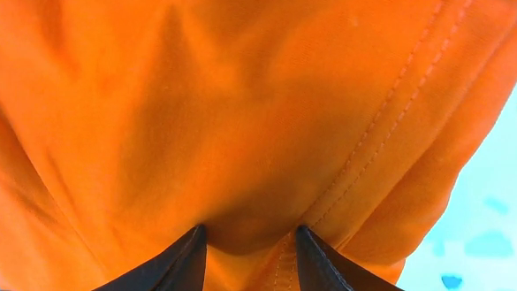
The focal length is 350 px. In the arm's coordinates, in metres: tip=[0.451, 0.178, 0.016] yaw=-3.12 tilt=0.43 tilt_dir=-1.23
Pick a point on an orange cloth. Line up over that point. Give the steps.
Orange cloth: pixel (230, 92)
Going straight down, the gripper lands at: (250, 235)
Error right in the picture ≈ -0.006 m
Error up in the picture ≈ 0.061 m
Picture right, in the arm's axes = (cos(yaw), sin(yaw)) = (cos(-3.12), sin(-3.12)) = (-1.000, -0.022)
Picture up, in the arm's axes = (-sin(yaw), cos(yaw)) = (0.022, -1.000)
Move = error right · picture right + error up · picture up = -0.006 · (-1.000, -0.022) + 0.061 · (0.022, -1.000) = (0.007, -0.061) m
Target = tip + move = (0.451, 0.178) + (0.007, -0.061) = (0.458, 0.117) m
Distance to move = √(0.007² + (-0.061)²) = 0.061 m
Lined up already (within 0.02 m)? 0.061 ≥ 0.02, so no
